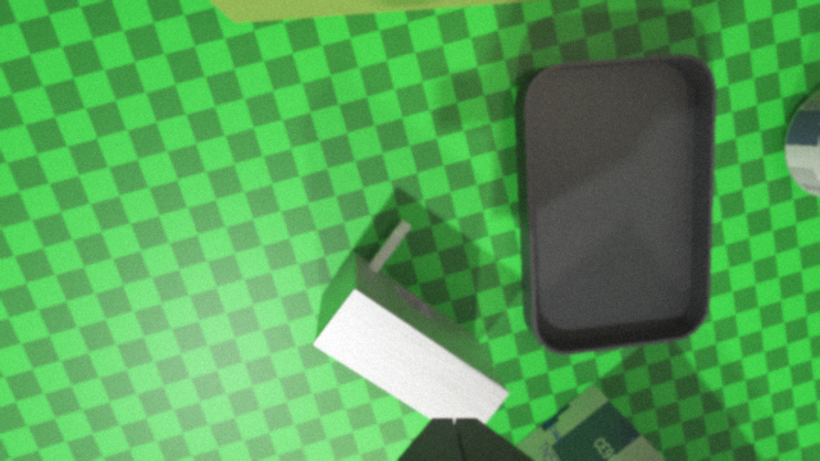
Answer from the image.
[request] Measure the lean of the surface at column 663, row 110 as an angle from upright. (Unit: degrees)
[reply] 90 degrees
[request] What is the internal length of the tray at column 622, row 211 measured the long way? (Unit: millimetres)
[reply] 126mm
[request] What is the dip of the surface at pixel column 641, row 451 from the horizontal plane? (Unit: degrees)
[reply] 90 degrees
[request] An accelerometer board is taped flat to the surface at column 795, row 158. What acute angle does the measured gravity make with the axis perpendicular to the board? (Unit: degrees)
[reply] 90 degrees
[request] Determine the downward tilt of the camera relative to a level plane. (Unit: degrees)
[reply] 77 degrees
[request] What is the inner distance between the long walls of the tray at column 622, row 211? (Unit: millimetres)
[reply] 82mm
